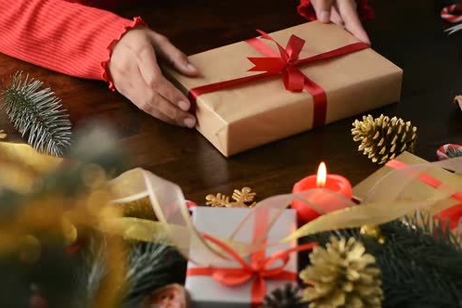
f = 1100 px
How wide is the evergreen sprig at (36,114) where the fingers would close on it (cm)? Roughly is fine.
6 cm or so.
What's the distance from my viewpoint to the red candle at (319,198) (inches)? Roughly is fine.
Roughly 39 in.
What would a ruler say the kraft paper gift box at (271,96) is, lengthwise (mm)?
Approximately 229 mm.
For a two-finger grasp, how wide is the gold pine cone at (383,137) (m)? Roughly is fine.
It measures about 0.05 m.
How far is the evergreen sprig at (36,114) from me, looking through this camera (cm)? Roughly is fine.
It's 119 cm away.
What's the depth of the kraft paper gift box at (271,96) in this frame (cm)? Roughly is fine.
It's 120 cm away.
